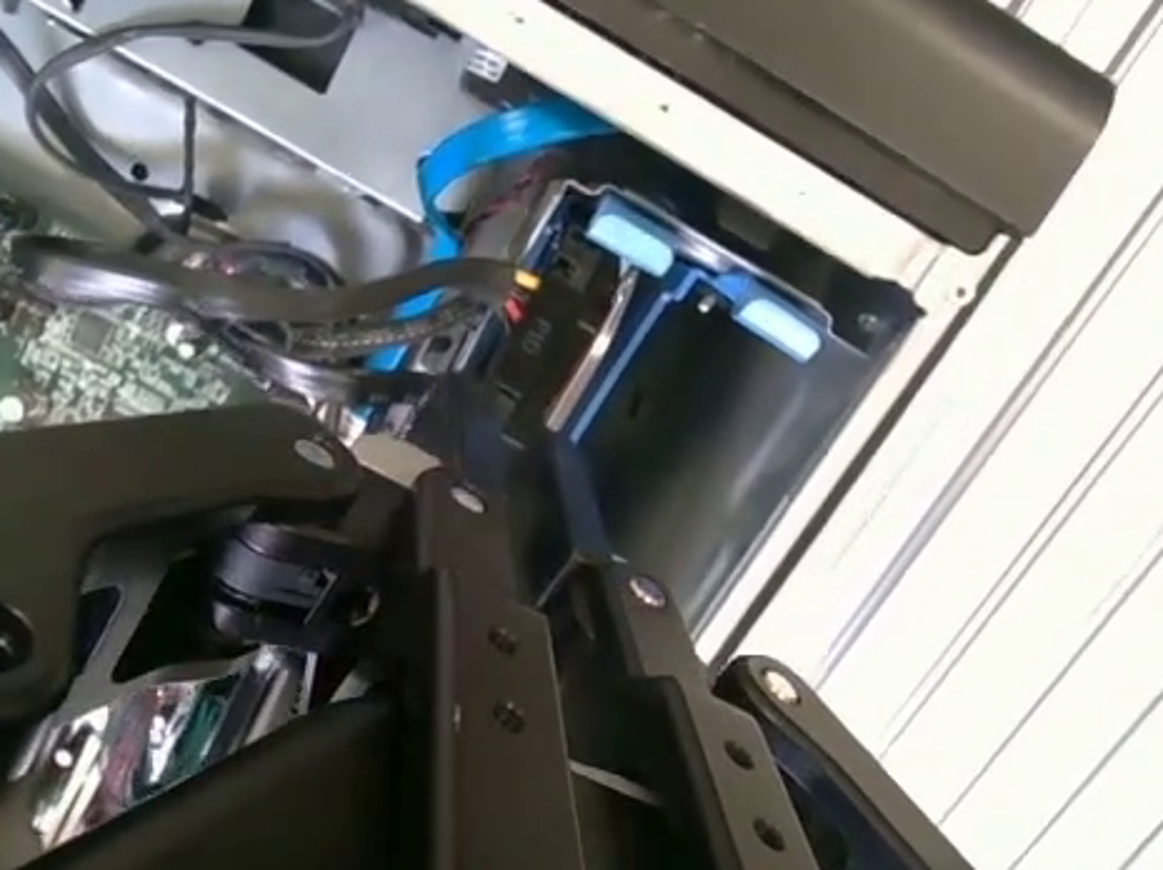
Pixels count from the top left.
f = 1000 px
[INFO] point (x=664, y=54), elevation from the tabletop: 0.158 meters
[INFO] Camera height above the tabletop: 0.340 meters
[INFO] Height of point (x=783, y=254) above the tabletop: 0.144 meters
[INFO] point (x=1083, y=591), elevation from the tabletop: 0.000 meters
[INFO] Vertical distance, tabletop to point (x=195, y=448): 0.242 meters
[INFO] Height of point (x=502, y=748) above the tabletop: 0.269 meters
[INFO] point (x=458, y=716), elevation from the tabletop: 0.268 meters
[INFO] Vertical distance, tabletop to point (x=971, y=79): 0.156 meters
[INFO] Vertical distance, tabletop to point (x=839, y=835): 0.251 meters
